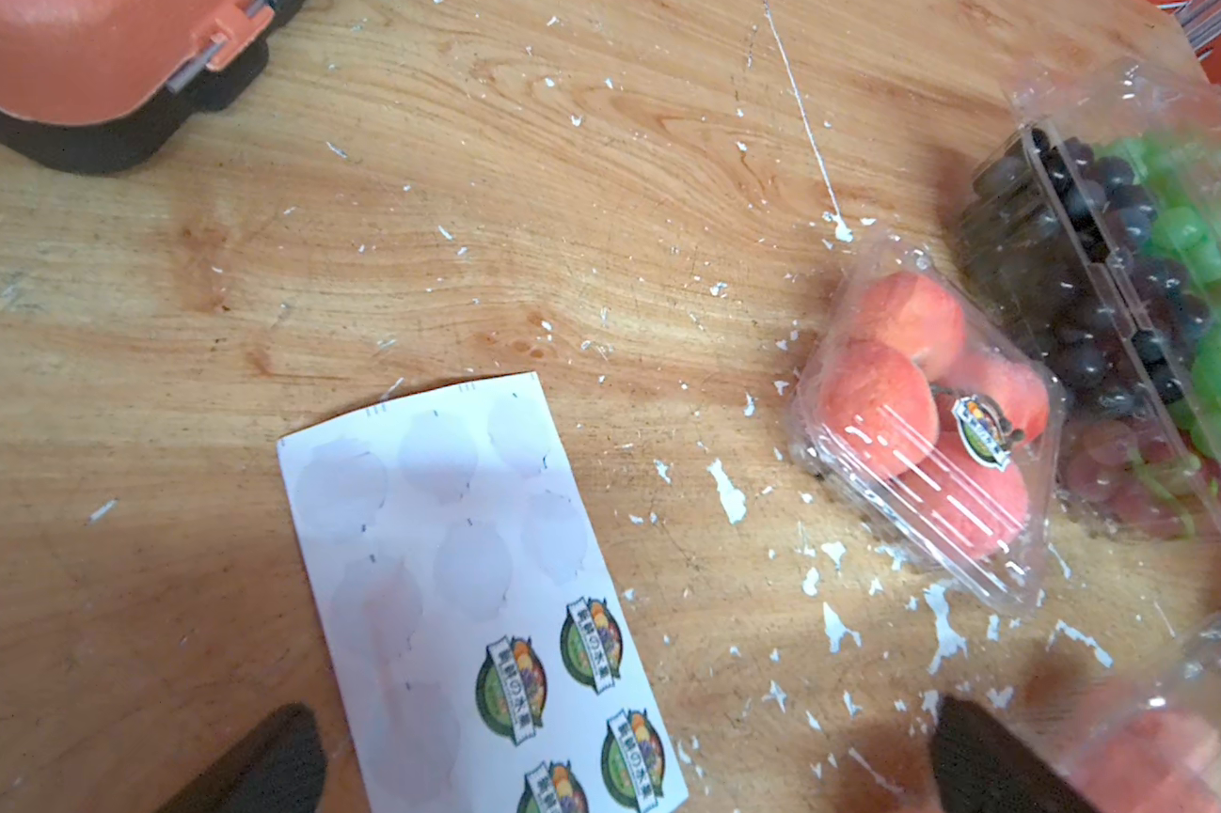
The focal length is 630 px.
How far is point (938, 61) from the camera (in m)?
0.387
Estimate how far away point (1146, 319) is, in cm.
25.7
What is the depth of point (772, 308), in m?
0.250
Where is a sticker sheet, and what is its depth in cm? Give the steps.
Position in the image: (451, 612)
Opposite edges: (343, 704), (632, 628)
Apparent size = sqrt((632 - 343)**2 + (704 - 628)**2) = 299 px
True size ~ 7.4 cm
Distance = focal length * true size / apparent size = 630 * 7.4 / 299 = 15.6 cm
